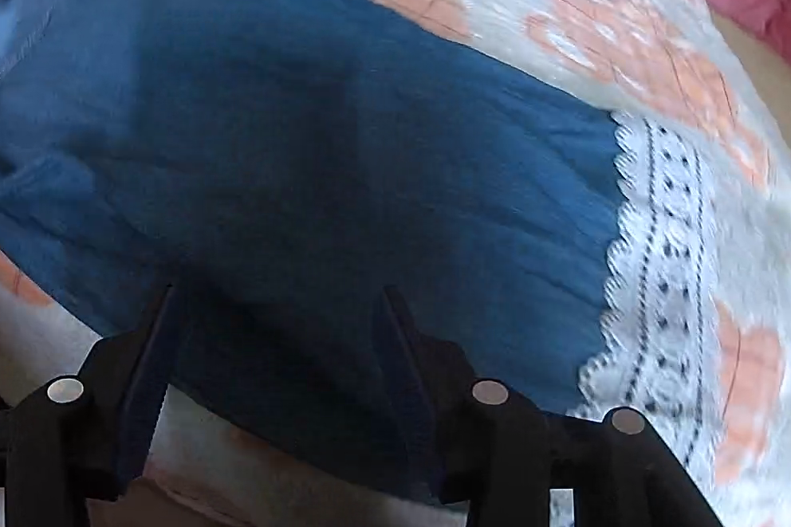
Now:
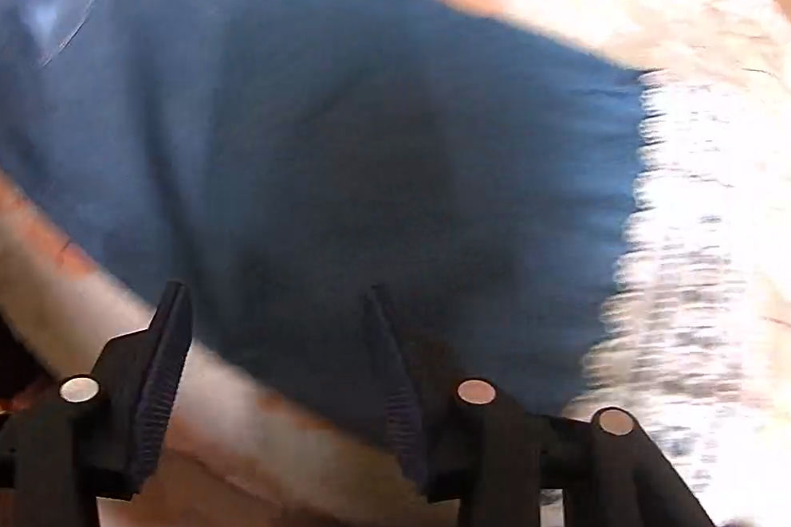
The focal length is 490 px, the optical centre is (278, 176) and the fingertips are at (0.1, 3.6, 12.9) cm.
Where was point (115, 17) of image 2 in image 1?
[76, 23]
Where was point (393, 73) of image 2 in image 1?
[362, 97]
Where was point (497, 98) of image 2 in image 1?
[473, 130]
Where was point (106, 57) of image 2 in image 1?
[65, 66]
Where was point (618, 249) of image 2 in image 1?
[597, 278]
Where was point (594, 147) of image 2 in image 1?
[567, 180]
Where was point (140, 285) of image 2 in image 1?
[86, 314]
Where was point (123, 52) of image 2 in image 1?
[83, 61]
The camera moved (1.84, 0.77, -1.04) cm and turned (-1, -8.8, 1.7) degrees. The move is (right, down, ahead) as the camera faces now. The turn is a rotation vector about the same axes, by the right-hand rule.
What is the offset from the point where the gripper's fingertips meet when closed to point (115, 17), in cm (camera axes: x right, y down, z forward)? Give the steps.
Match in image 1: (76, 23)
Lens distortion: too large to triangulate
Depth by eye ≈ 25.7 cm
Right of the camera ≈ -9.2 cm
Down from the camera ≈ -9.0 cm
From the fingertips = (right, down, depth) - fingertips = (-9.2, -9.0, 25.7) - (0.1, 3.6, 12.9) = (-9.3, -12.6, 12.8) cm
Between the fingers? no
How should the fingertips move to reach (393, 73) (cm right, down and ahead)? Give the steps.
Match in image 1: (362, 97)
Lens distortion: small
Corrected for the turn = (362, 97) rotated by (1, 8.8, -1.7) degrees = (440, 81)
Shift in x = 440 - 393 = 47 px
Pixels from centre = 440 - 278 = 162 px
Depth = (focal length · move right - pixels from centre · move ahead) / shift = (490 · 1.84 - 162 · (-1.04)) / 47 = (901.6 - (-168.48)) / 47 = 1070.08 / 47 = 22.8 cm
Right of the camera ≈ 5.6 cm
Down from the camera ≈ -4.9 cm
From the fingertips = (right, down, depth) - fingertips = (5.6, -4.9, 22.8) - (0.1, 3.6, 12.9) = (5.5, -8.5, 9.9) cm
Between the fingers? no
